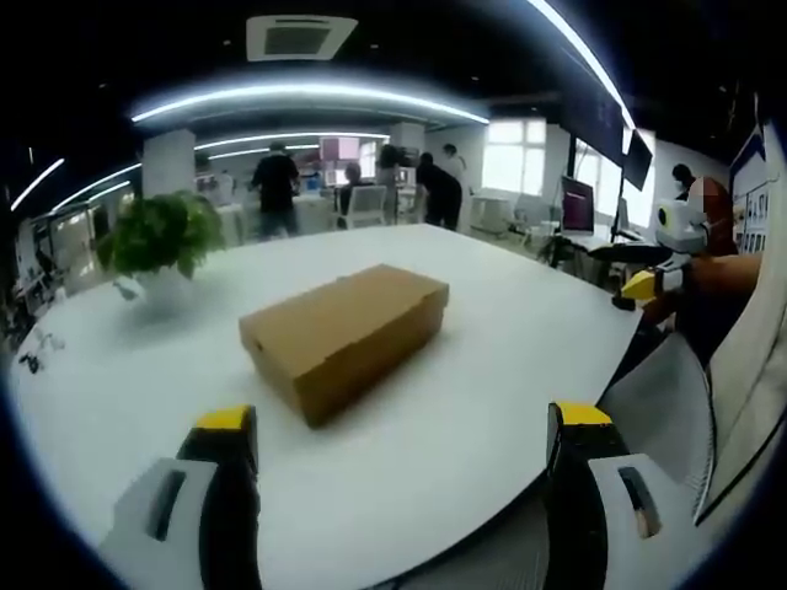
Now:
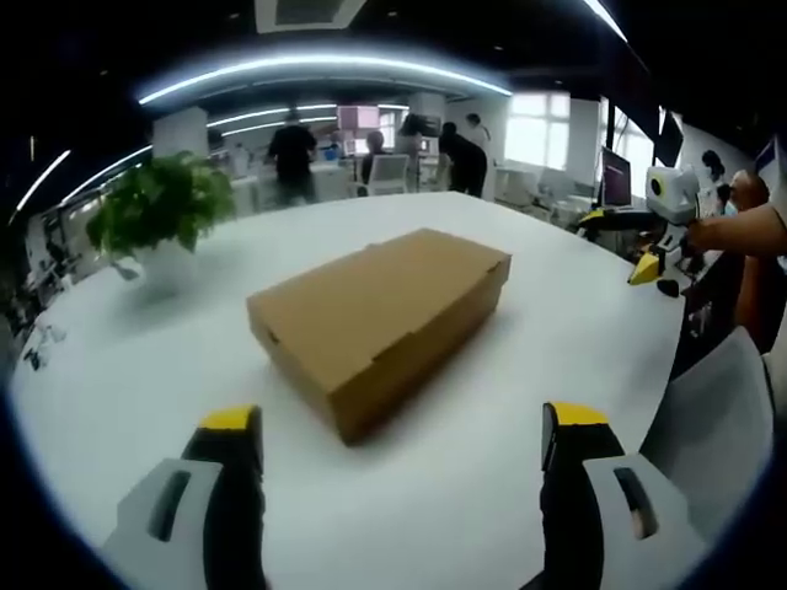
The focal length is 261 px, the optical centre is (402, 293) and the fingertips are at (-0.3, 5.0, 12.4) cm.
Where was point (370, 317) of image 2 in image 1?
[328, 332]
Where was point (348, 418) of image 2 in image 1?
[311, 406]
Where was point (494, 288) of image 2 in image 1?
[434, 311]
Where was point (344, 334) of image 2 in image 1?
[309, 343]
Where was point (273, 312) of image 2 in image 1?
[259, 328]
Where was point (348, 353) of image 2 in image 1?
[310, 355]
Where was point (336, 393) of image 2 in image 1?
[299, 380]
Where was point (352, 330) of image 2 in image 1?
[314, 340]
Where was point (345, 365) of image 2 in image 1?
[307, 362]
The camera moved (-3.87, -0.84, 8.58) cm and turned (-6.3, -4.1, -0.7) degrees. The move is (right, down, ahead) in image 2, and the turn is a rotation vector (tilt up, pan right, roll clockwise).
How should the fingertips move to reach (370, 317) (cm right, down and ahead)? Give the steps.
Match in image 1: (328, 332)
Lens distortion: too large to triangulate
Estimated depth ≈ 21.3 cm
Right of the camera = (x - centre x) * depth / focal length = (370 - 402) * 21.3 / 261 = -2.6 cm
Down from the camera = (y - centre y) * depth / focal length = (317 - 293) * 21.3 / 261 = 2.0 cm
From the fingertips = (right, down, depth) - fingertips = (-2.6, 2.0, 21.3) - (-0.3, 5.0, 12.4) = (-2.3, -3.0, 8.9) cm
Would closing now pinch that exact spot? no
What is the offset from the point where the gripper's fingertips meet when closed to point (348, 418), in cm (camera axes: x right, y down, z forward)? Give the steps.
Match in image 1: (311, 406)
Lens distortion: large, but it mostly cancels out here
Corrected for the turn = (311, 406) rotated by (6.3, 4.1, 0.7) degrees = (333, 370)
Shift in y = 370 - 418 = -48 px
Pixels from centre = 370 - 293 = 77 px
Depth = (focal length * move down - pixels from centre * move ahead) / shift = (261 * (-0.84) - 77 * 8.58) / (-48) = (-219.24 - 660.66) / (-48) = -879.9 / (-48) = 18.3 cm
Right of the camera ≈ -4.2 cm
Down from the camera ≈ 9.7 cm
From the fingertips = (right, down, depth) - fingertips = (-4.2, 9.7, 18.3) - (-0.3, 5.0, 12.4) = (-3.9, 4.7, 5.9) cm
Would closing now pinch that exact spot? no
